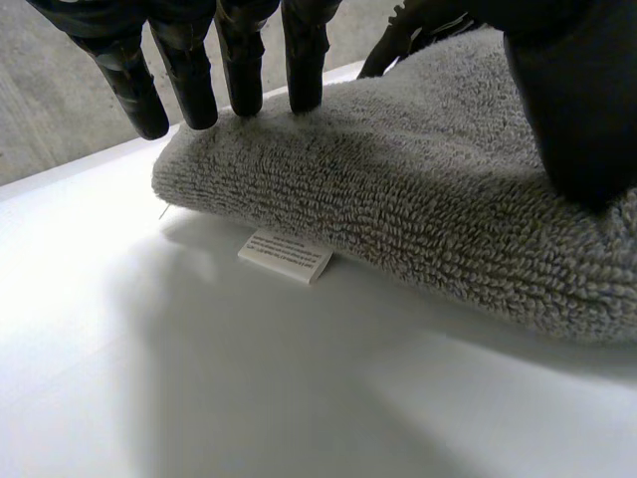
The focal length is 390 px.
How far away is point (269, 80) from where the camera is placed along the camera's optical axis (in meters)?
0.750

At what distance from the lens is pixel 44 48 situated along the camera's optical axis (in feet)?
1.716

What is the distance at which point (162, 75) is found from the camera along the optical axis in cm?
62.4

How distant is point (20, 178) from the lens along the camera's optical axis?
53.7 centimetres

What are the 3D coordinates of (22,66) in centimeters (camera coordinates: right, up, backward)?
(-39.3, 23.3, -51.3)

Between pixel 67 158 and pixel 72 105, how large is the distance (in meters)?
0.077

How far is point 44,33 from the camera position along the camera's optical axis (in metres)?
0.520

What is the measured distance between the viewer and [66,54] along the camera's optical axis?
21.23 inches

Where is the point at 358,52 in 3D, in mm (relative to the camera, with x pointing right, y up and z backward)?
(89, 430, -879)

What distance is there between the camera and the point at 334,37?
0.827m

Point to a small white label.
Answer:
(286,255)

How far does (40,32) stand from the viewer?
20.35 inches
